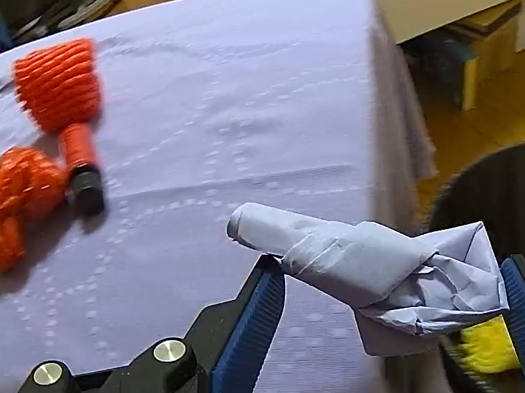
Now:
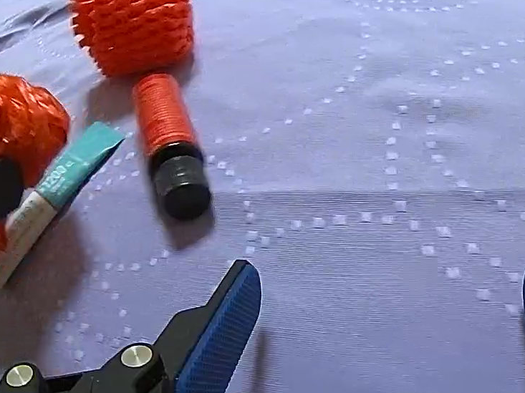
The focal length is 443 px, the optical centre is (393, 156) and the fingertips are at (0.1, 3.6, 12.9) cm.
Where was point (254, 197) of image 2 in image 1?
[129, 198]
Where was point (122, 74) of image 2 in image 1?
[53, 129]
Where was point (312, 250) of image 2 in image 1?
[156, 226]
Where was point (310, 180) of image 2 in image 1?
[161, 184]
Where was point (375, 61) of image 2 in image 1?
[216, 100]
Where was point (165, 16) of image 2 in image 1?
[77, 84]
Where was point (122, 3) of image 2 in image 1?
[48, 77]
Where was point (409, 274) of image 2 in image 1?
[208, 236]
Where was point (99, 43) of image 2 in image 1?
[35, 107]
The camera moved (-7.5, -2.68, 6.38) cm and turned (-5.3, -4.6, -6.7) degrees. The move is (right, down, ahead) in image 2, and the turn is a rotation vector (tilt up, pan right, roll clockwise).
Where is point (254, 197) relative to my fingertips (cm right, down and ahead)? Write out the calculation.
Match in image 1: (129, 198)
Lens distortion: too large to triangulate
Depth ≈ 15.2 cm
Right of the camera ≈ -5.0 cm
Down from the camera ≈ 1.5 cm
From the fingertips = (right, down, depth) - fingertips = (-5.0, 1.5, 15.2) - (0.1, 3.6, 12.9) = (-5.1, -2.1, 2.3) cm
Is that point where the fingertips would close? no
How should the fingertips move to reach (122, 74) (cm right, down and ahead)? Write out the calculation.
Match in image 1: (53, 129)
Lens distortion: too large to triangulate
Depth ≈ 19.8 cm
Right of the camera ≈ -14.3 cm
Down from the camera ≈ -4.3 cm
From the fingertips = (right, down, depth) - fingertips = (-14.3, -4.3, 19.8) - (0.1, 3.6, 12.9) = (-14.4, -7.9, 6.9) cm
Is that point where the fingertips would close? no
